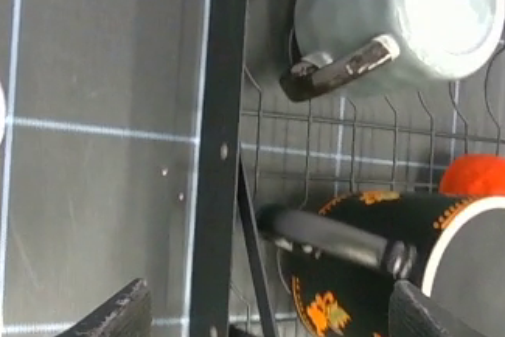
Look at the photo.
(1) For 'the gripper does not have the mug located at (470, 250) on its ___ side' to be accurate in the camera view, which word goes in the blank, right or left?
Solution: left
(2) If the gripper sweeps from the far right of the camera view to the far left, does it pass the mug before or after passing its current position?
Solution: before
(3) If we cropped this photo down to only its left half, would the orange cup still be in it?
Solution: no
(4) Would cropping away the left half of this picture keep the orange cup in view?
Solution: yes
